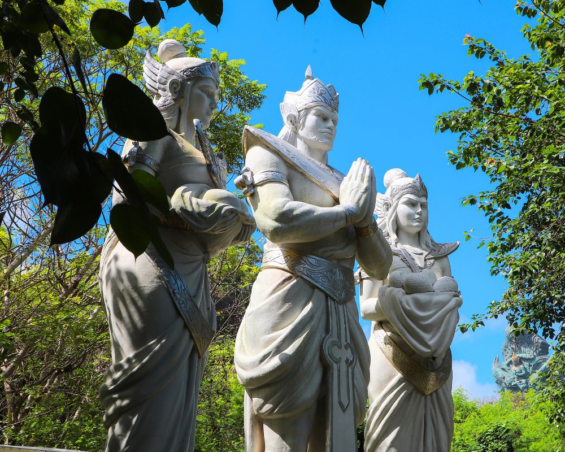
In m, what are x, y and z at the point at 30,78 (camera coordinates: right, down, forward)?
(-1.09, -0.64, 3.15)

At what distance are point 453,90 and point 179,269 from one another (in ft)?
25.5

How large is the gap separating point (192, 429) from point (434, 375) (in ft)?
7.22

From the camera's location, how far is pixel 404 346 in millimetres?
5164

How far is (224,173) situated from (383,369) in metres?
2.02

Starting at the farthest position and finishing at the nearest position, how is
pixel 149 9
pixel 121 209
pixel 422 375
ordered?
1. pixel 422 375
2. pixel 149 9
3. pixel 121 209

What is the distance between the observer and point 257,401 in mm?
3807

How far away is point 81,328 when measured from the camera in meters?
8.59

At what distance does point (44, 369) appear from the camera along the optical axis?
30.5ft

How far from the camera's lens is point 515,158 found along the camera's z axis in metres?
9.99

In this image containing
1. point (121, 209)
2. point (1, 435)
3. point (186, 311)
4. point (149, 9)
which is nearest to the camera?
point (121, 209)

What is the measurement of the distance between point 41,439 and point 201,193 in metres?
6.28

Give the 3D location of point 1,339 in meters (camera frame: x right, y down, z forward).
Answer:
(-2.76, 1.11, 7.14)

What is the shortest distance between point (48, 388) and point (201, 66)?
6.35 m

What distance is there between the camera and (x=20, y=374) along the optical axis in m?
9.36

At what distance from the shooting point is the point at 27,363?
940cm

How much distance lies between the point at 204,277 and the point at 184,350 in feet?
1.55

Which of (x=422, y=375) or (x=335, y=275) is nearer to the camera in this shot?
(x=335, y=275)

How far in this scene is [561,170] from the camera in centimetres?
893

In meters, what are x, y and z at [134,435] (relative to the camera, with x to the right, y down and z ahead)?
(-0.67, 0.94, 3.28)

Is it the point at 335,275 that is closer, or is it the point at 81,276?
the point at 335,275

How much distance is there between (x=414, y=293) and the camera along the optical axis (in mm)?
5199

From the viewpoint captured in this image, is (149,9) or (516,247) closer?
(149,9)
